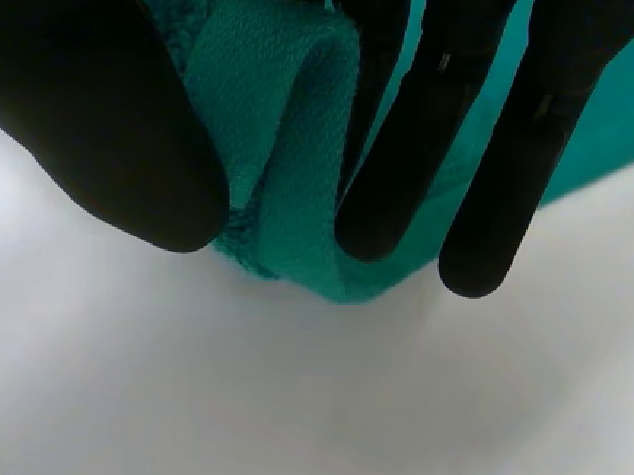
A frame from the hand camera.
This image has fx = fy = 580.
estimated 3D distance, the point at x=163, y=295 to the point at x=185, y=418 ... 0.067 m
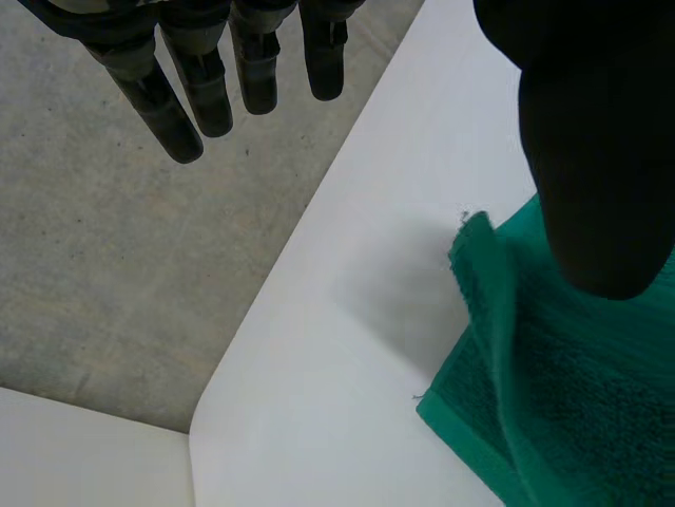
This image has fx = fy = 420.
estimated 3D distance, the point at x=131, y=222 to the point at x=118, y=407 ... 0.237 m
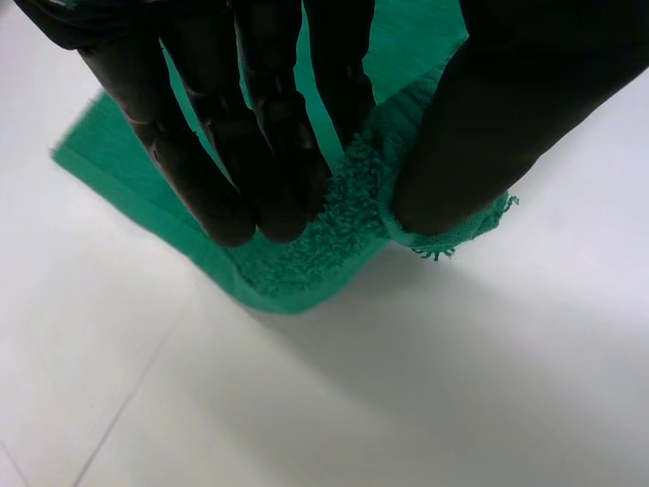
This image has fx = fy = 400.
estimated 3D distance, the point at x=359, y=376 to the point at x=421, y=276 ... 0.075 m
